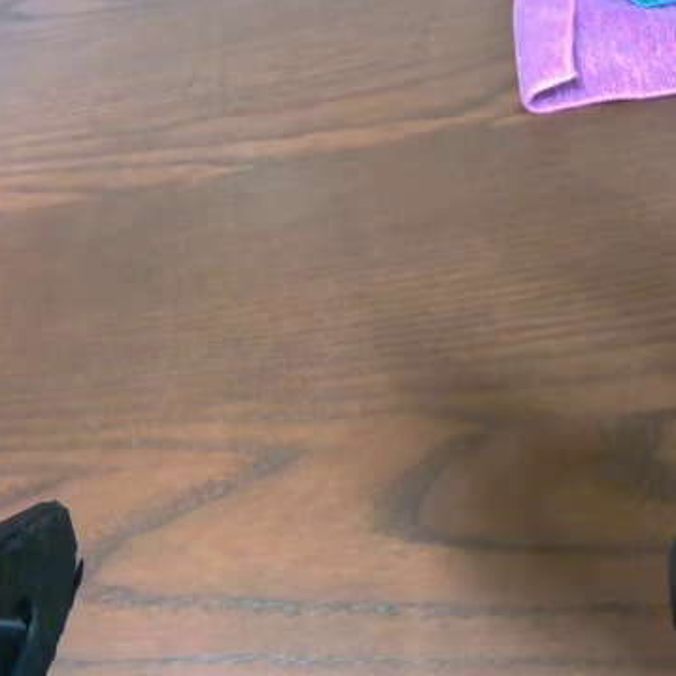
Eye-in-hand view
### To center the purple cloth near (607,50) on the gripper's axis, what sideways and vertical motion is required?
Right: 13 cm; up: 7 cm.

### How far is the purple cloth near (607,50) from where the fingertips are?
35 cm.

